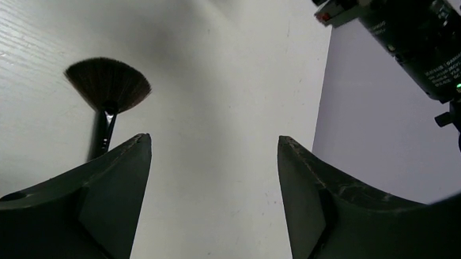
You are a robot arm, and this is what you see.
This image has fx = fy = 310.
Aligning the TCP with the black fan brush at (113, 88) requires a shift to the left.
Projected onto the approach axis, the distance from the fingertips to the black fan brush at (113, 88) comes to 11 cm.
